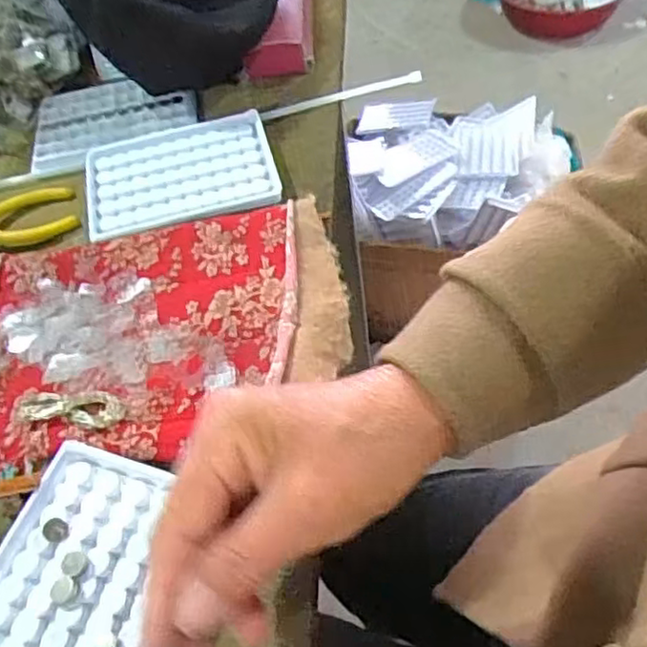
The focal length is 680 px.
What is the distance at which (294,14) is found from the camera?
0.547 m

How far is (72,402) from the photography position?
1.139ft

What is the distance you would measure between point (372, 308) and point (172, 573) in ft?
2.852

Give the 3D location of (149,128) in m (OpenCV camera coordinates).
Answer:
(-0.132, -0.147, 0.510)

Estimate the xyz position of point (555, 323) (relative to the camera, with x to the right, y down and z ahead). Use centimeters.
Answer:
(8.9, 0.0, 25.9)

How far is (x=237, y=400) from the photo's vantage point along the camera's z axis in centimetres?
24.1

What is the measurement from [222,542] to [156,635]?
36mm

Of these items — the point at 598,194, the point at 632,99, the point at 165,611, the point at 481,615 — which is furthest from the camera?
the point at 632,99

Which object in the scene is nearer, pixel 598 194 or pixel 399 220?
pixel 598 194

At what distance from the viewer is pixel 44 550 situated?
1.018 feet

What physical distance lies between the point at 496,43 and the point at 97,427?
166.0cm

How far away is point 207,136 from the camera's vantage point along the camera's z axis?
1.595 ft

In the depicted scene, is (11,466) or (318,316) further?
(318,316)

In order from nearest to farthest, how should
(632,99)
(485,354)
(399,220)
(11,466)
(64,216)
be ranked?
(485,354), (11,466), (64,216), (399,220), (632,99)

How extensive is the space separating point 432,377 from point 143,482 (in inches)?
6.25

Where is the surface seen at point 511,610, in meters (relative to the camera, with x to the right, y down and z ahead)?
(0.102, 0.156, 0.366)

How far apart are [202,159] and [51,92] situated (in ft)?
0.565

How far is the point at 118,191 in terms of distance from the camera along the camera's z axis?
1.522 ft

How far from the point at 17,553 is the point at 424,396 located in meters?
0.204

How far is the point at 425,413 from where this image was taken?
24.9 cm

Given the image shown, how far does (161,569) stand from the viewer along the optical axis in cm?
22.5

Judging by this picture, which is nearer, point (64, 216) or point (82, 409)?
point (82, 409)

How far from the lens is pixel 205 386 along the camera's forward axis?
35.9 cm
